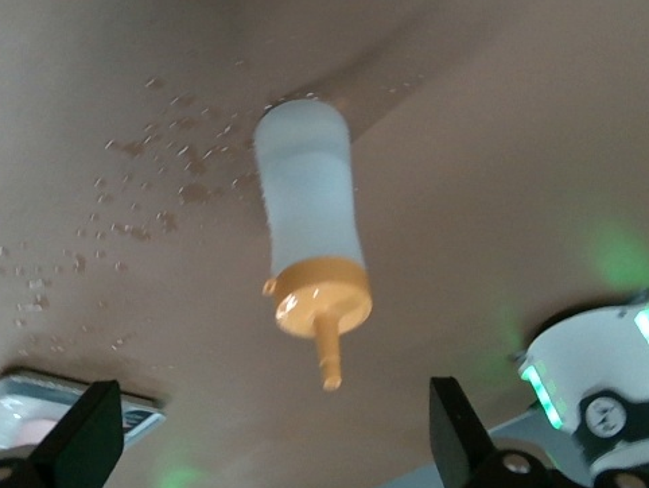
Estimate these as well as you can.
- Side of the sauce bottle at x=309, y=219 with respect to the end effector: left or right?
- right
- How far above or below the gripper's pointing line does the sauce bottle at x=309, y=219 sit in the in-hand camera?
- up: 2.8 centimeters
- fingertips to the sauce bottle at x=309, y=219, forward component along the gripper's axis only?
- roughly 14.9 centimeters
